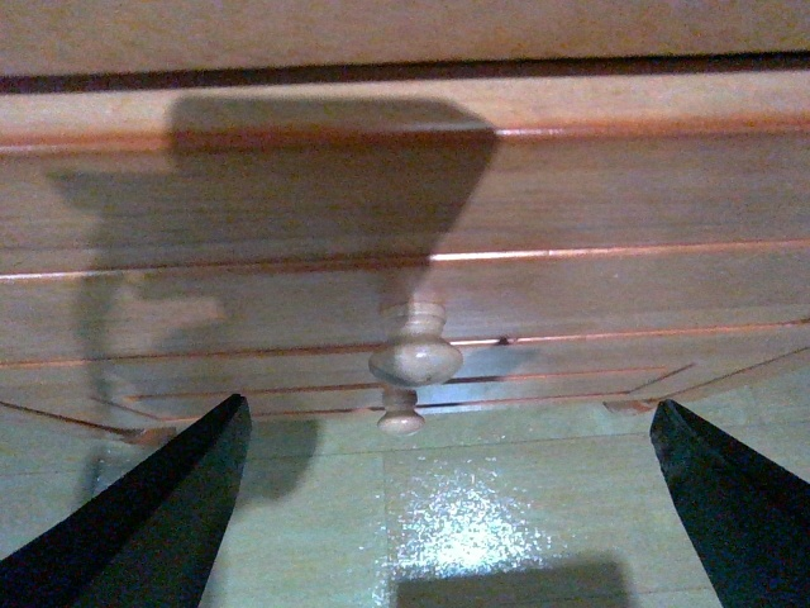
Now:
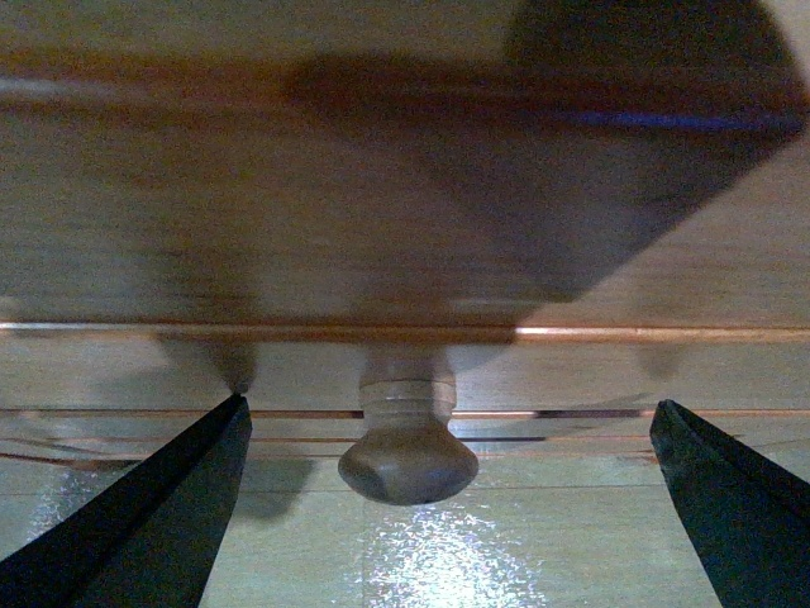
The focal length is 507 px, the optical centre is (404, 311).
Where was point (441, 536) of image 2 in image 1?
[454, 487]
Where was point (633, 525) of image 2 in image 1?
[625, 468]
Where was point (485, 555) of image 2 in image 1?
[494, 501]
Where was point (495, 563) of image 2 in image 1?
[503, 507]
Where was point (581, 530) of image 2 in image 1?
[578, 475]
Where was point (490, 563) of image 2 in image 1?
[499, 507]
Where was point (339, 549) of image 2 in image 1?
[364, 502]
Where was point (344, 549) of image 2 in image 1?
[368, 502]
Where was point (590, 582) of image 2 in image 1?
[588, 519]
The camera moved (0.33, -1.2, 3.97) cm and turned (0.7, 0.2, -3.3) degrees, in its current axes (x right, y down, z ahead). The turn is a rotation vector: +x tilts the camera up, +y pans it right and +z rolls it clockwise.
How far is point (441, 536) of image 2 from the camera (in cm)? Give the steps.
In image 1: (454, 487)
Lens distortion: small
Without the rotation = (454, 487) rotated by (-0.7, -0.2, 3.3) degrees = (442, 496)
Shift in y = 496 − 536 = -40 px
Pixels from centre = 496 − 311 = 185 px
Depth = (focal length × move down − pixels from centre × move ahead) / shift = (507 × (-1.2) − 185 × 3.97) / (-40) = (-608.4 − 734.45) / (-40) = -1342.85 / (-40) = 33.6 cm
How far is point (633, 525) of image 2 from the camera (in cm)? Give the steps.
In image 1: (625, 468)
Lens distortion: small
Without the rotation = (625, 468) rotated by (-0.7, -0.2, 3.3) degrees = (614, 487)
Shift in y = 487 − 525 = -38 px
Pixels from centre = 487 − 311 = 176 px
Depth = (focal length × move down − pixels from centre × move ahead) / shift = (507 × (-1.2) − 176 × 3.97) / (-38) = (-608.4 − 698.72) / (-38) = -1307.12 / (-38) = 34.4 cm
